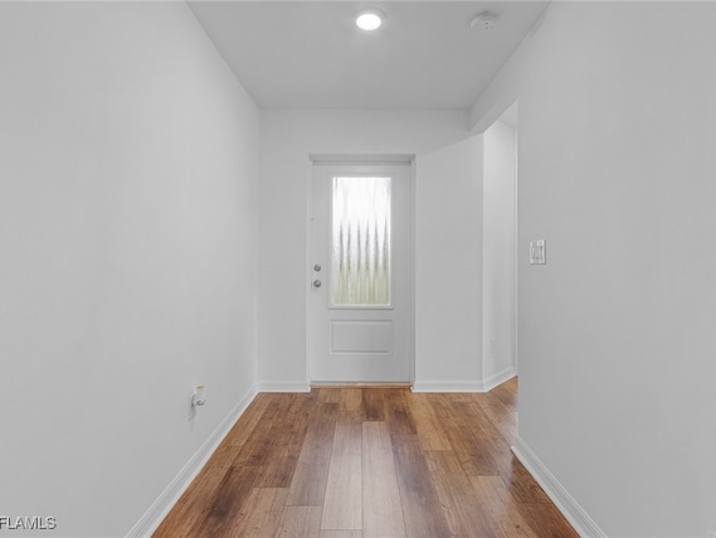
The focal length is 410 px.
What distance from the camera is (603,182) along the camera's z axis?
1.58 m

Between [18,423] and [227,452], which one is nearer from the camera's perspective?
[18,423]

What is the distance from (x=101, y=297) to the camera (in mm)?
1442

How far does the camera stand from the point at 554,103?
199 cm

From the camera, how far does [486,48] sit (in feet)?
8.20

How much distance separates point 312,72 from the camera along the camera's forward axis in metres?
2.88

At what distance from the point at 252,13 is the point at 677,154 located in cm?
205

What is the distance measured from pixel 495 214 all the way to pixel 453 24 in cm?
186

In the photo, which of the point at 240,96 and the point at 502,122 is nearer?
the point at 240,96

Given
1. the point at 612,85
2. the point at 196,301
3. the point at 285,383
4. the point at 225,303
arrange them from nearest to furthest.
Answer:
the point at 612,85 < the point at 196,301 < the point at 225,303 < the point at 285,383

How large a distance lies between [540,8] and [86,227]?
2.29 metres

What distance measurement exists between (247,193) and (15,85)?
214 cm

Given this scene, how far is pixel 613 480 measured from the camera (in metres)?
1.49

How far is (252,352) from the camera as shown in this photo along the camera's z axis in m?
3.46

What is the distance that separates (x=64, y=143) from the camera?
1.26 m

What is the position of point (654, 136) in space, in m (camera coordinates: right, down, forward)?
(0.95, -0.42, 1.29)

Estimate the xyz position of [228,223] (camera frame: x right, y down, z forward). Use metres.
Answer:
(-0.87, -0.31, 2.81)

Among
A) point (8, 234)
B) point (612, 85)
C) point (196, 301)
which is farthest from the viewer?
point (196, 301)

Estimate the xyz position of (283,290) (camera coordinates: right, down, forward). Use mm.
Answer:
(-643, 186, 3605)

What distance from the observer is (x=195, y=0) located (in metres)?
2.07

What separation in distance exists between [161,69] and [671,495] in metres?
2.48

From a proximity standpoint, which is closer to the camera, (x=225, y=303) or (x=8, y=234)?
(x=8, y=234)

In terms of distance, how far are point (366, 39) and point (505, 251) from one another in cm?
231
